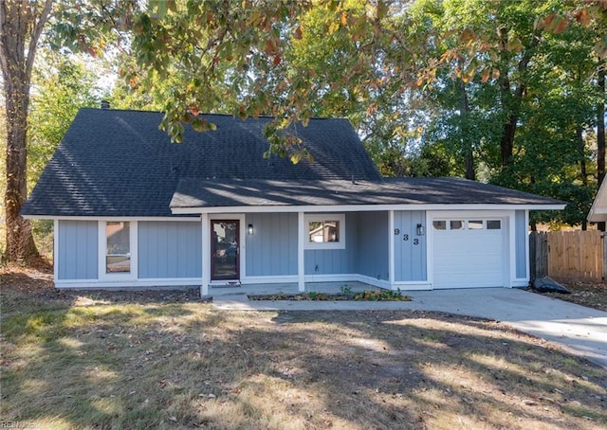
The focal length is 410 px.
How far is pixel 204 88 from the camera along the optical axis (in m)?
5.75

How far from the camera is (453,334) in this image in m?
6.69

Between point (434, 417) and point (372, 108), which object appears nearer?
point (434, 417)

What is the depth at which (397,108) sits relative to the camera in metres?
22.1

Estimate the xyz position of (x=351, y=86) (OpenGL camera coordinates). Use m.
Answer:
(0.82, 2.20, -7.09)

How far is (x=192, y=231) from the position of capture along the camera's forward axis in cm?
1206

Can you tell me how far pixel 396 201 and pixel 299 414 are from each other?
733 centimetres

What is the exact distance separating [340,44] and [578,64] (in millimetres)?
10353

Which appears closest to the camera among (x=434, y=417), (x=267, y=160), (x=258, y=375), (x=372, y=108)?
(x=434, y=417)

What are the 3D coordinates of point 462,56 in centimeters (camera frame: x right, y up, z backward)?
(259, 259, -673)

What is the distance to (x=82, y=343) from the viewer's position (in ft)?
19.9

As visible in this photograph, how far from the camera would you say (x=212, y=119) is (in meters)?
16.4

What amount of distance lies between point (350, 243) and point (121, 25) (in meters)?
9.00

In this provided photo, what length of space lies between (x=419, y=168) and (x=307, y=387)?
65.9 feet

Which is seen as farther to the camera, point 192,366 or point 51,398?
point 192,366

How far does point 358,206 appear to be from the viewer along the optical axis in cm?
1030

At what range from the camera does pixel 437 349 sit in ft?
19.4

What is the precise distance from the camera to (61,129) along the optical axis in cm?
2134

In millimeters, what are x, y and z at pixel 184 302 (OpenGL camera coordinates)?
(-2789, -2055, -9688)

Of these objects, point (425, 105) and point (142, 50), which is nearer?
point (142, 50)

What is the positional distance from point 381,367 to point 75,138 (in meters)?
13.1

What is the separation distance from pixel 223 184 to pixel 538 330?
28.5 ft

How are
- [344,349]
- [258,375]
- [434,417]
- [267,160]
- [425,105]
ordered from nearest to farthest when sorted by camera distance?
[434,417]
[258,375]
[344,349]
[267,160]
[425,105]
